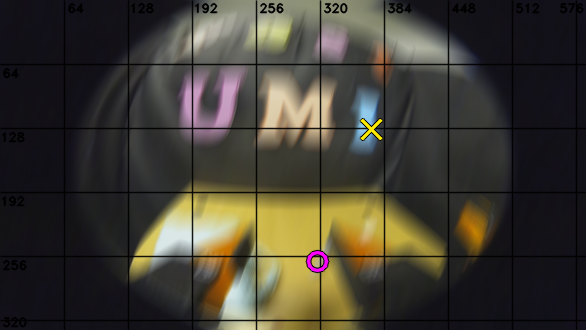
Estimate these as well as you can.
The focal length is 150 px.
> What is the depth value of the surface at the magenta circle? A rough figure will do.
302 millimeters
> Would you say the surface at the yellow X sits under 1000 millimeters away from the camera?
yes
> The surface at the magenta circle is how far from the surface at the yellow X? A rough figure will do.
690 millimeters
